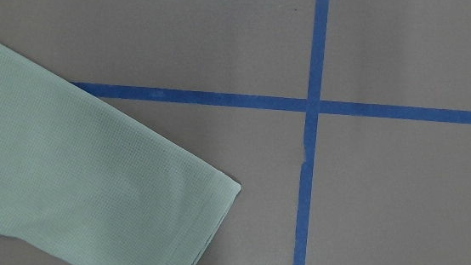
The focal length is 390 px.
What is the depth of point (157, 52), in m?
0.301
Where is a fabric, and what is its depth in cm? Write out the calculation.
Position in the image: (99, 191)
Opposite edges: (46, 250), (122, 113)
Span in the image = √((122 − 46)² + (250 − 113)²) = 157 px
Actual span ≈ 12.7 cm
Distance from the camera = focal length × actual span ÷ span in the image = 390 × 12.7 ÷ 157 = 31.5 cm
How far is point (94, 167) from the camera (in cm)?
31.1
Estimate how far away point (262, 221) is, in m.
0.318
